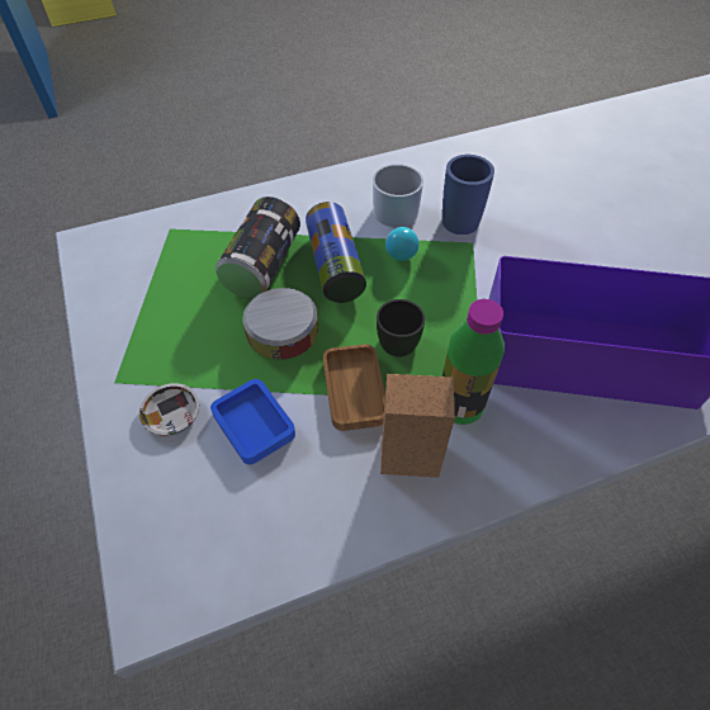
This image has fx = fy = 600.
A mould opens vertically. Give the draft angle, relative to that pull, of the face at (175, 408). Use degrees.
about 90 degrees
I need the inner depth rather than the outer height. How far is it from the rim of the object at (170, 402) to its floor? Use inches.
about 0.3 inches
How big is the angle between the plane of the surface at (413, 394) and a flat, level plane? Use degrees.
about 0 degrees
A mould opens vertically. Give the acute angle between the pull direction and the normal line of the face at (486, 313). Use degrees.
about 0 degrees
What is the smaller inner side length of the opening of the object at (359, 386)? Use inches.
about 2.1 inches
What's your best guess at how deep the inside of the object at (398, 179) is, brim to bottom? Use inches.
about 2.0 inches
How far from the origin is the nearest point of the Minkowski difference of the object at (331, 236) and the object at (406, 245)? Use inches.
about 1.6 inches
